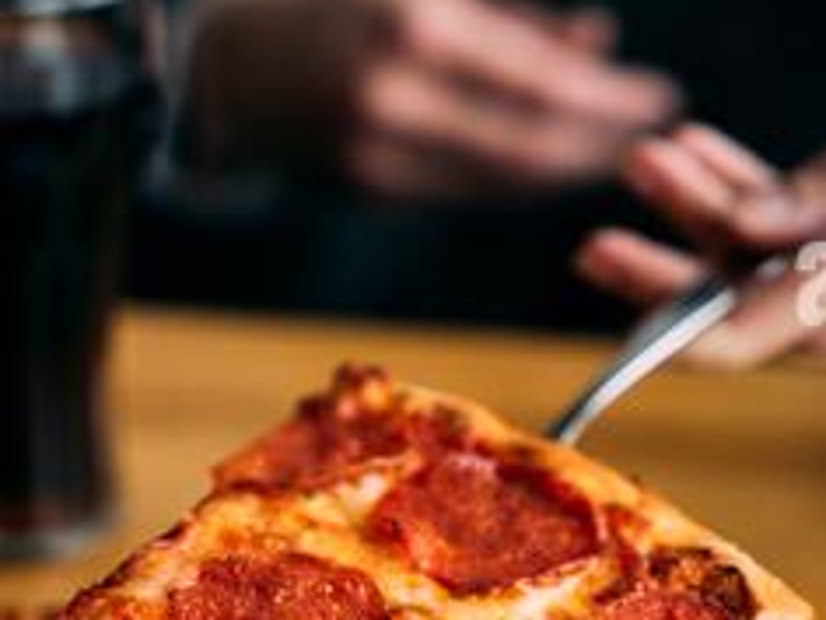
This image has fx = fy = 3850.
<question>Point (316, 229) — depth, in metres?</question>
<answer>about 1.197 m</answer>
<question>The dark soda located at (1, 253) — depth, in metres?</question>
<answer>about 0.820 m</answer>
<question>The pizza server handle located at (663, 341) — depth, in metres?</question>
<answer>about 0.796 m</answer>
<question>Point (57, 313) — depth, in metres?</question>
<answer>about 0.839 m</answer>
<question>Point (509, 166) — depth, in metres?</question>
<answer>about 1.118 m</answer>
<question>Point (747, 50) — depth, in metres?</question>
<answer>about 1.164 m</answer>
